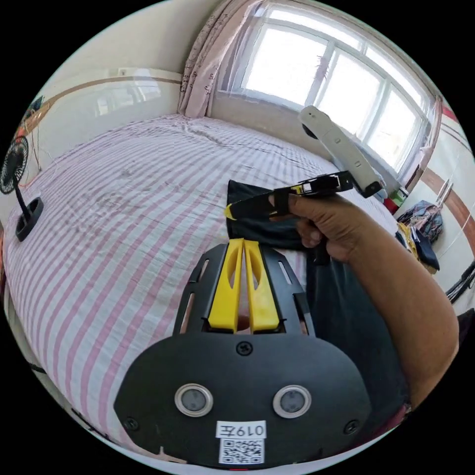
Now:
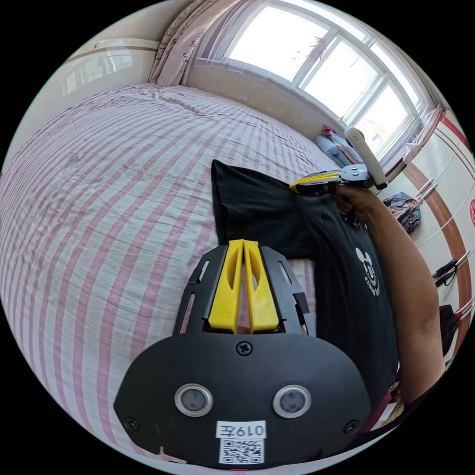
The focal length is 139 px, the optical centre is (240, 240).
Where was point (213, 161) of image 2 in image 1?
[230, 181]
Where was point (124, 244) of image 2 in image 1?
[164, 225]
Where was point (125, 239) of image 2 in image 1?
[165, 223]
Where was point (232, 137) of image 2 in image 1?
[247, 163]
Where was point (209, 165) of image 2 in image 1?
[226, 183]
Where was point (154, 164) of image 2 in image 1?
[186, 182]
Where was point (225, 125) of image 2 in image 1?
[243, 154]
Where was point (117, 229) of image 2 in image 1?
[160, 217]
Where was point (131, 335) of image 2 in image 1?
[155, 275]
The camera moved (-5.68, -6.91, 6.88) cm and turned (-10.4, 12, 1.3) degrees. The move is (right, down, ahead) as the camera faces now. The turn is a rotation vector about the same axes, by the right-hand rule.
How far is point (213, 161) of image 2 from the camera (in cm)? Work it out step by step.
Same point in image 1: (230, 181)
Lens distortion: too large to triangulate
Depth by eye ~ 26.7 cm
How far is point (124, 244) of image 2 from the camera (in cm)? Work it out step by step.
Same point in image 1: (164, 225)
Lens distortion: too large to triangulate
Depth by eye ~ 12.7 cm
